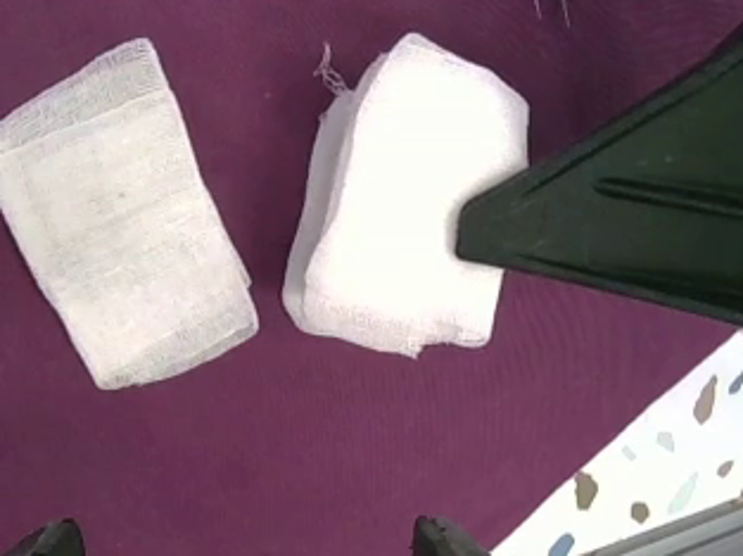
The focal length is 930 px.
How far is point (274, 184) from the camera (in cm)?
24.2
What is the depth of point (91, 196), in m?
0.218
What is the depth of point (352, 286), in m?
0.222
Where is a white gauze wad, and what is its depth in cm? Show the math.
Location: (430, 129)
Edges: (378, 350), (441, 50)
Apparent size = sqrt((441 - 378)^2 + (350 - 50)^2) = 307 px
Physical size ≈ 7.4 cm
Depth = focal length * physical size / apparent size = 930 * 7.4 / 307 = 22.4 cm
